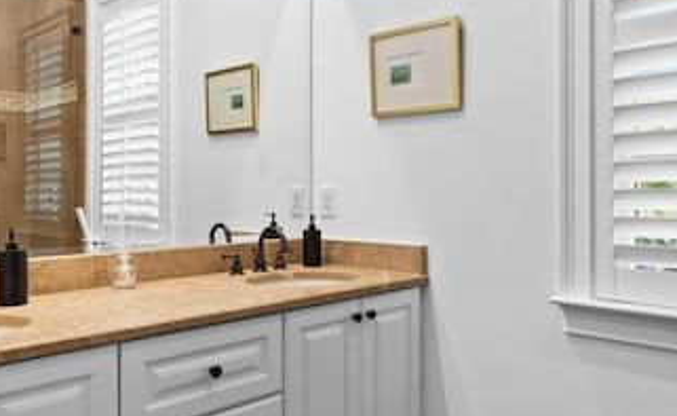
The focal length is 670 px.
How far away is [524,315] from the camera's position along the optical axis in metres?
1.99

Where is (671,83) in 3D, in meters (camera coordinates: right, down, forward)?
(0.84, -0.31, 1.69)

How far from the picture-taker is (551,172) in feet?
6.26

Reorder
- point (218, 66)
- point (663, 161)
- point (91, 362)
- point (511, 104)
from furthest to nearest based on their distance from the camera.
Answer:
point (218, 66)
point (511, 104)
point (663, 161)
point (91, 362)

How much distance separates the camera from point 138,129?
2091 millimetres

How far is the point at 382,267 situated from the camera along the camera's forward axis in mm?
2335

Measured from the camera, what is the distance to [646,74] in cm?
173

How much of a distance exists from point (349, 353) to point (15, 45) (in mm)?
1250

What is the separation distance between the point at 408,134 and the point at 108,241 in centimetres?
103

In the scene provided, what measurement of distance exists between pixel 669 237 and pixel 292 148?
1.35m

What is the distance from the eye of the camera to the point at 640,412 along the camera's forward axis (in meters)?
1.76

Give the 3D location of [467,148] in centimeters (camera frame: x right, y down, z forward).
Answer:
(40, -19, 211)

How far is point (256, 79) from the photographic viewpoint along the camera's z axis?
2.46 meters

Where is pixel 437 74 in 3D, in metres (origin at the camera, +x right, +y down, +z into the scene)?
(0.32, -0.43, 2.16)

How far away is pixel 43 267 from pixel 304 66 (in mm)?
1219

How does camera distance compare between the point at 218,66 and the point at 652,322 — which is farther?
the point at 218,66

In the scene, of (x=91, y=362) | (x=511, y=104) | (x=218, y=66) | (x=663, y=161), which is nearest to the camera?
(x=91, y=362)

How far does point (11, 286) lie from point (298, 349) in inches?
29.4

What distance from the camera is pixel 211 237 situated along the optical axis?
235 cm

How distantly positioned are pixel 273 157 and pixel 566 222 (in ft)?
3.63

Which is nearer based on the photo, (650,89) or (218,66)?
(650,89)

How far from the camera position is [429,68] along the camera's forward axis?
7.15ft

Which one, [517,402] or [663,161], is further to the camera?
[517,402]
